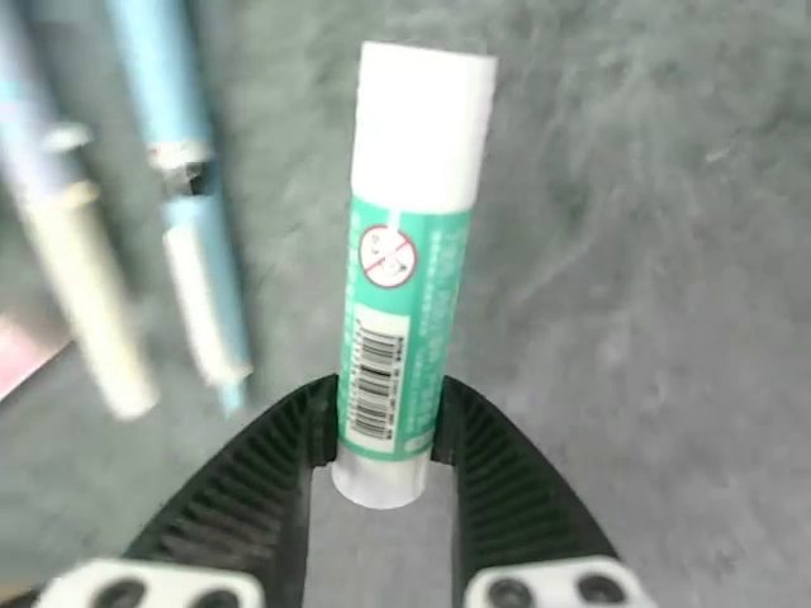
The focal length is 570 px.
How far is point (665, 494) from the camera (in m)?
0.183
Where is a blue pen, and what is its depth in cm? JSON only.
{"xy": [153, 32], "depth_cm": 11.8}
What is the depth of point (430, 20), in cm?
12.3
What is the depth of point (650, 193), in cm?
13.9
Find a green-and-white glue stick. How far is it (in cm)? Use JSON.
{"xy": [423, 100], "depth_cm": 8.6}
